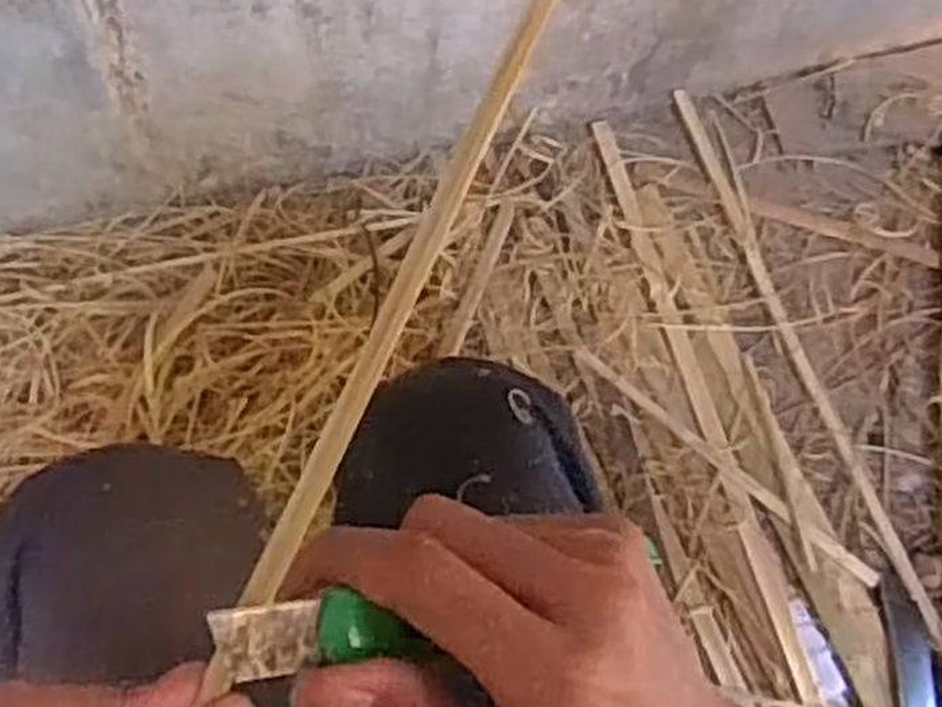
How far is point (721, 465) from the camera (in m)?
0.963
